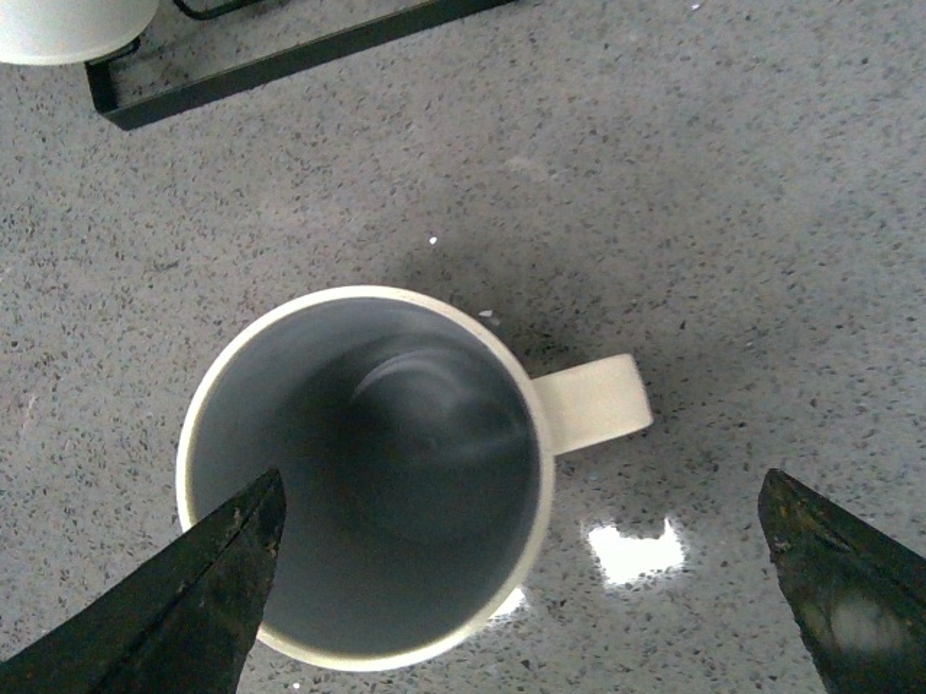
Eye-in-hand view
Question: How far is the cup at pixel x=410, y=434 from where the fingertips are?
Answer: 4.7 inches

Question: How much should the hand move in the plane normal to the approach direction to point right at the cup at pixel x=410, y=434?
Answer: 1.1 inches left, 2.5 inches down

